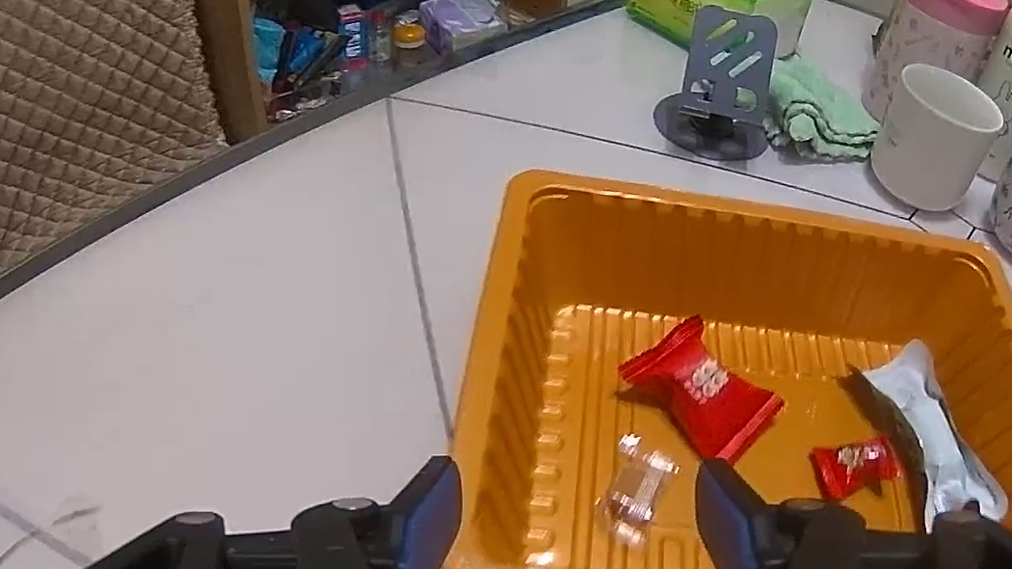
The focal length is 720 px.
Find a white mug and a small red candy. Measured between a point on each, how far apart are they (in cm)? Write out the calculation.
White mug: pixel (938, 132), depth ≈ 43.5 cm
Small red candy: pixel (719, 407), depth ≈ 32.2 cm
Offset across the image ≈ 24.0 cm
Depth offset = 43.5 - 32.2 = 11.3 cm
Straight-line distance = √(offset across the image² + depth offset²) = √(24.0² + 11.3²) = 26.5 cm
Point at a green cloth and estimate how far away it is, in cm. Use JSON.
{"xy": [815, 120], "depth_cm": 49.7}
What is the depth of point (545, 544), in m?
0.290
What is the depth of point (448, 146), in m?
0.474
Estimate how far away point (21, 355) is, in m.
0.312
